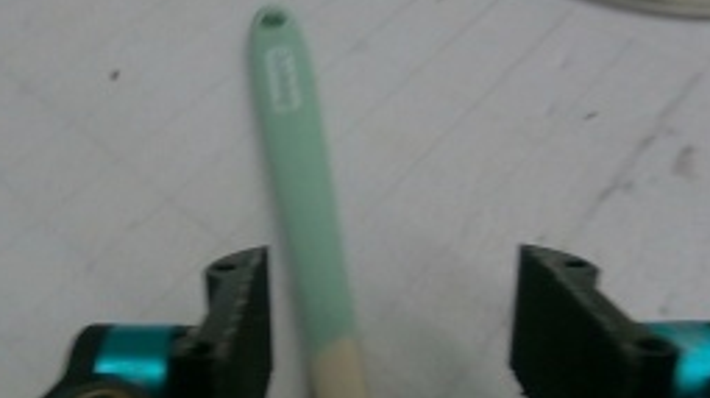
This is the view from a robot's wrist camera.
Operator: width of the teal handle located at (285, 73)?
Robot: 0.5 inches.
